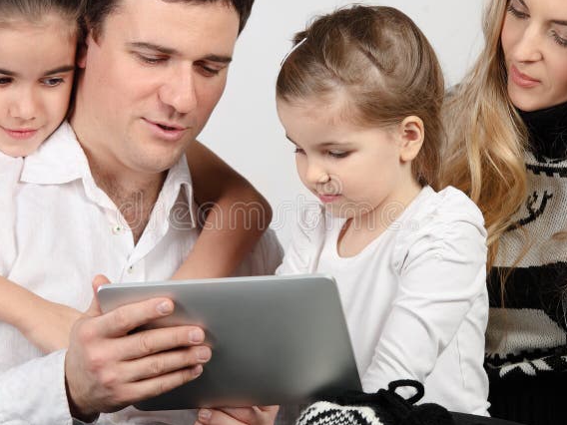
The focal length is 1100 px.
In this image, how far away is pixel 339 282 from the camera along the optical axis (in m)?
2.32

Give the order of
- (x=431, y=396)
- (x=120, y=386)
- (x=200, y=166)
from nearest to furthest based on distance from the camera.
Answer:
(x=120, y=386) → (x=431, y=396) → (x=200, y=166)

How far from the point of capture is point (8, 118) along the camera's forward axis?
2.36m

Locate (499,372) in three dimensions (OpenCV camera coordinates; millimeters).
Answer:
(484, 358, 2474)

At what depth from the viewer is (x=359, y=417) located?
178 centimetres

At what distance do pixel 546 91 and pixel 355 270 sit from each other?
662 mm

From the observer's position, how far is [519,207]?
8.51 feet

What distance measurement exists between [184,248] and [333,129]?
22.3 inches

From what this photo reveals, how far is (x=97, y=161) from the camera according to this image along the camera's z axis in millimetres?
2479

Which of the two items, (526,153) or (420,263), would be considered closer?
(420,263)

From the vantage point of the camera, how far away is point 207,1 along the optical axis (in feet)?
7.71

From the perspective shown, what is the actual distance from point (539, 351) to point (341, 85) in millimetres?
789

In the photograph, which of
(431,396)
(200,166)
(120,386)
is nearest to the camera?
(120,386)

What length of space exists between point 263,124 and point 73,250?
60.7 inches

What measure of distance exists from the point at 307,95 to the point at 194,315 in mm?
612

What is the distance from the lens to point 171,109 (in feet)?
7.67

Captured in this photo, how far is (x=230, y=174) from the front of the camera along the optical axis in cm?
269

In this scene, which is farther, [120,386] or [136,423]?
[136,423]

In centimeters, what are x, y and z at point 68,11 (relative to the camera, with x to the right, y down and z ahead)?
(-47, -44, 239)

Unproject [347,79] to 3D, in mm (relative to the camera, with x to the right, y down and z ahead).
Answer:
(129, -268, 2212)

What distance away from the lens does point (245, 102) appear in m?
3.82

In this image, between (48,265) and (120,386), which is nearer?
(120,386)

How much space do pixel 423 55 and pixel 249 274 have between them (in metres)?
0.74
